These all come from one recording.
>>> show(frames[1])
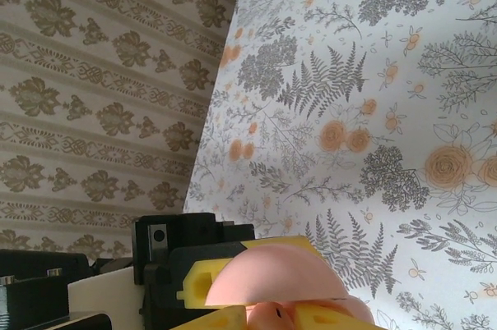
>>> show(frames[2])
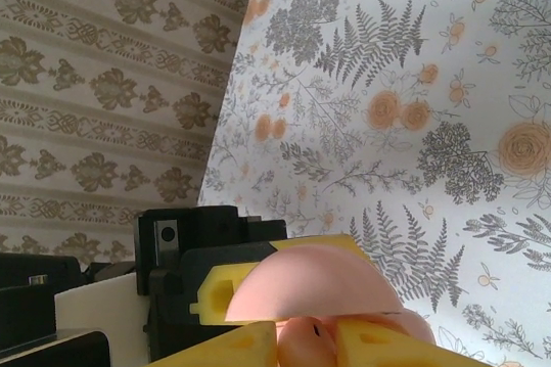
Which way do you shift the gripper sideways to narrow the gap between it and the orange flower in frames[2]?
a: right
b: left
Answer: a
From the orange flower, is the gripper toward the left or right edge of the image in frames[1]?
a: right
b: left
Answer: b
